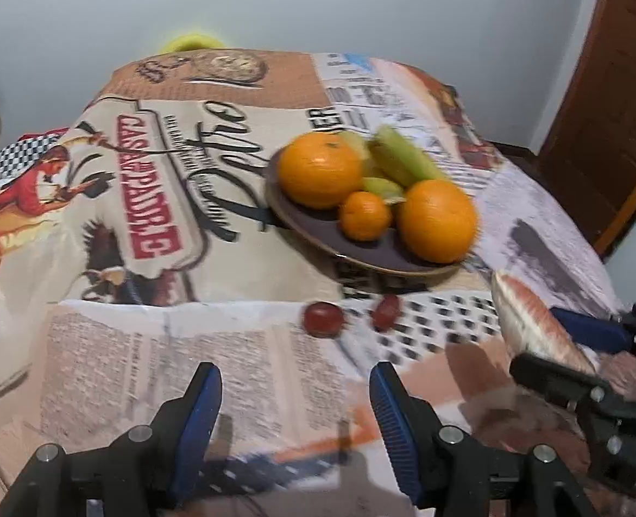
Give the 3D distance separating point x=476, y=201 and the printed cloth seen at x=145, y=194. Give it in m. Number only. 0.334
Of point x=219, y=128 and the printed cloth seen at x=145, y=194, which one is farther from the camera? point x=219, y=128
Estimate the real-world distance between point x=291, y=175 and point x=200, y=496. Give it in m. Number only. 0.215
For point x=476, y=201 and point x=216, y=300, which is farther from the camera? point x=476, y=201
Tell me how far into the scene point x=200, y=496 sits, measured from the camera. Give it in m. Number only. 0.117
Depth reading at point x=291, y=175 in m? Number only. 0.244
